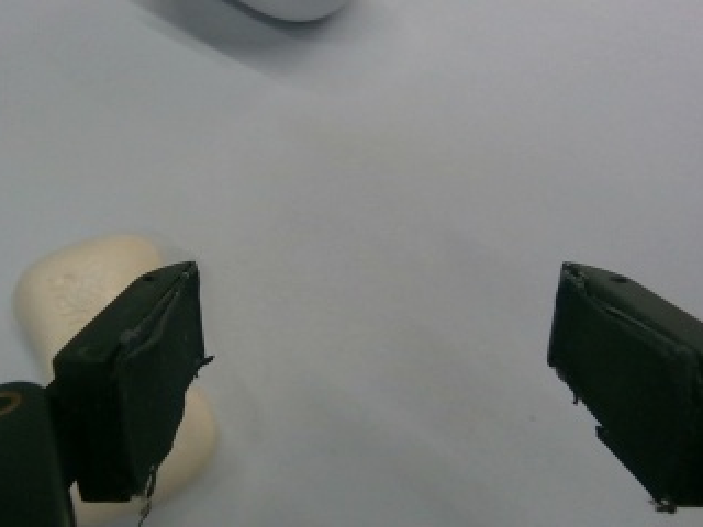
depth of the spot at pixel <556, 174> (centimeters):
23
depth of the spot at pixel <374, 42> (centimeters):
26
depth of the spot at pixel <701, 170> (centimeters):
24
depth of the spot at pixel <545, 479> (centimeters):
17
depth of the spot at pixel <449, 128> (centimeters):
24
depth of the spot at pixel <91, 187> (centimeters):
21
